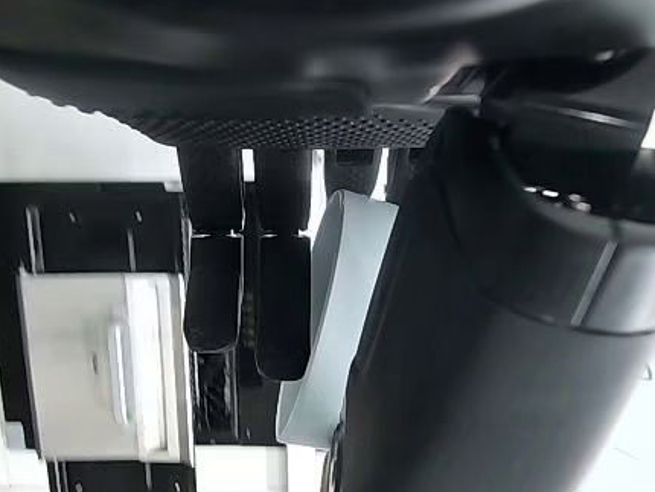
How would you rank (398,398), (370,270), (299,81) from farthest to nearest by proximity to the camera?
1. (370,270)
2. (398,398)
3. (299,81)

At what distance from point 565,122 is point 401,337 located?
0.141 feet

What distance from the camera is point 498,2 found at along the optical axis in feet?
0.154

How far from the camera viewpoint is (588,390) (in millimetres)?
69

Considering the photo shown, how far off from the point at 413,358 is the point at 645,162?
4.7cm

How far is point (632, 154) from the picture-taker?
0.204 ft

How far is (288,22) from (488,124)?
0.031 m

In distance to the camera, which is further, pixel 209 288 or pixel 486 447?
pixel 209 288

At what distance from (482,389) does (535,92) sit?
0.145 feet

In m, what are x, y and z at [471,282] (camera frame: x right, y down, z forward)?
(0.021, 0.005, 0.068)

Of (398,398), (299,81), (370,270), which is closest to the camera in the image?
(299,81)

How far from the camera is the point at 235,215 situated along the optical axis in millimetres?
139

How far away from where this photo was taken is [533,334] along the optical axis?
0.216 feet

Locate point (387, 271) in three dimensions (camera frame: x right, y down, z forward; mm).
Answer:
(11, 5, 85)

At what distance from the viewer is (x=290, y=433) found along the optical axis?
5.58 inches

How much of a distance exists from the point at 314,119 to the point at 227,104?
1.5 centimetres

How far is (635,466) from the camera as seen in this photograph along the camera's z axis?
0.466ft

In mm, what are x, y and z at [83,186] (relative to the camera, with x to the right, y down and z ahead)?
(-364, -89, 686)

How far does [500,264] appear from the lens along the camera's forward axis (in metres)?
0.064

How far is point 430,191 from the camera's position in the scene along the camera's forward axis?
7.2 cm

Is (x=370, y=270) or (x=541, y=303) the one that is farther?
(x=370, y=270)

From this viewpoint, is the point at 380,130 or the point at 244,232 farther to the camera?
the point at 244,232
